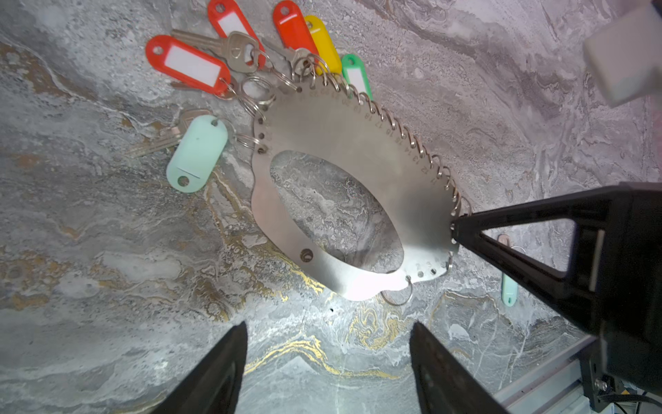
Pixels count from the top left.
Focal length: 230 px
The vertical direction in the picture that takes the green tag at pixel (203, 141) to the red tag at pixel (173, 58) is up.
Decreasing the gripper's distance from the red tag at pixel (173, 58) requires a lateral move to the left.
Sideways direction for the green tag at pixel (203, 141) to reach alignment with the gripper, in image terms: right.
